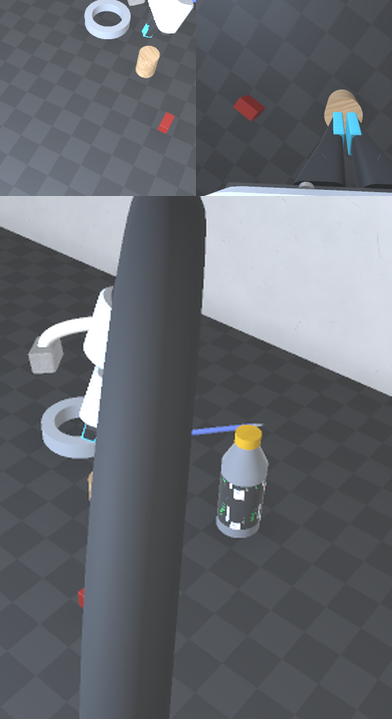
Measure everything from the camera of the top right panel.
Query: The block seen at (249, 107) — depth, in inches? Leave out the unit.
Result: 9.1
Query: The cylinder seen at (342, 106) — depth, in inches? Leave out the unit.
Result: 6.2
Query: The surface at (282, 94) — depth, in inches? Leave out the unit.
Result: 9.4
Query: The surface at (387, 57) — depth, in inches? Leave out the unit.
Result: 7.2
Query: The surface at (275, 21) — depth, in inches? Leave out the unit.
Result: 8.6
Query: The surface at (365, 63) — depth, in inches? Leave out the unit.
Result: 7.6
